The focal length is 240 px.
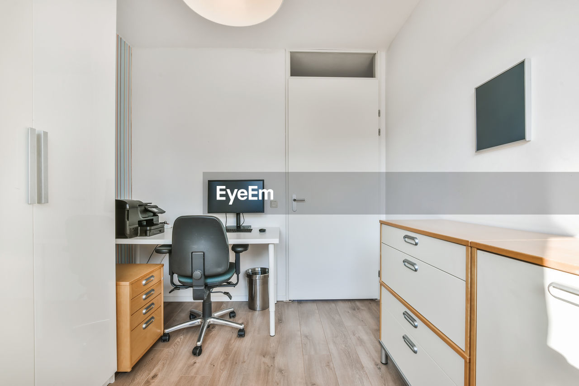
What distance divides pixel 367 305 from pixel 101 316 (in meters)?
2.30

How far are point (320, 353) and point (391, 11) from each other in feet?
9.57

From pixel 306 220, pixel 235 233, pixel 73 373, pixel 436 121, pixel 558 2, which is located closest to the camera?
pixel 558 2

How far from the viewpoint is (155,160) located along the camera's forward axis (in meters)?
2.64

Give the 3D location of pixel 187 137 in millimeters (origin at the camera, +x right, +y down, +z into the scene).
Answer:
(-1138, -623, 2646)

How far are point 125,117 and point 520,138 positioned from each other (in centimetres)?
323

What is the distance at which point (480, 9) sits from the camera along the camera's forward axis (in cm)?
135

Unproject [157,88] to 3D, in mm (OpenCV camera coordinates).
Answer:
(-1471, -1160, 2635)

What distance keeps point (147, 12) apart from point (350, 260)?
313cm

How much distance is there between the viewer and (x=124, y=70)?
2512 millimetres

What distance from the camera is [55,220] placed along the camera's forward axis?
1.12m

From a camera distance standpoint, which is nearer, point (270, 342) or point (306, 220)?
point (270, 342)

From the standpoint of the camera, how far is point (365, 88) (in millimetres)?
2674

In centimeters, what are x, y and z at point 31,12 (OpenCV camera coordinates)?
(-109, -76, 100)

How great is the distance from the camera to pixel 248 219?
2.66 m

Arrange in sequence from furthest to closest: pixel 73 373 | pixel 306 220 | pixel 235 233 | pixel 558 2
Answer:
pixel 306 220 → pixel 235 233 → pixel 73 373 → pixel 558 2

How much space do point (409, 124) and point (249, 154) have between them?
5.40 ft

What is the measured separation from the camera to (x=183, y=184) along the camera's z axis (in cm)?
264

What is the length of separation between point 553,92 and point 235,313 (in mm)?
2637

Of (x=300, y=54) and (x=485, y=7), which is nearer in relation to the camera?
(x=485, y=7)

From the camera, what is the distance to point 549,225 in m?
1.02

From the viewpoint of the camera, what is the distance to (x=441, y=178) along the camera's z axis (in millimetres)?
1709

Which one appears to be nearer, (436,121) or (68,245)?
(68,245)
